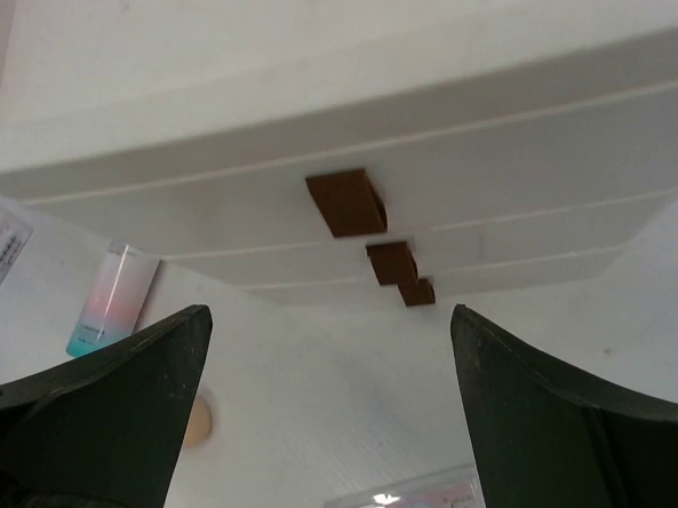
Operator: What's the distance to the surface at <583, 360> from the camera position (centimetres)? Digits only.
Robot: 29.4
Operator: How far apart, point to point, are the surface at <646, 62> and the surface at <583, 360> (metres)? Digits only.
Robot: 0.246
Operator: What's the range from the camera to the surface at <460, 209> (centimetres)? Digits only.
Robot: 17.6
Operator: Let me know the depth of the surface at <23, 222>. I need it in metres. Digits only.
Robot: 0.498
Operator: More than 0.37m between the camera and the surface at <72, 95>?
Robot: No.
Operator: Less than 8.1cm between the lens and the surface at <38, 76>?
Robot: No.
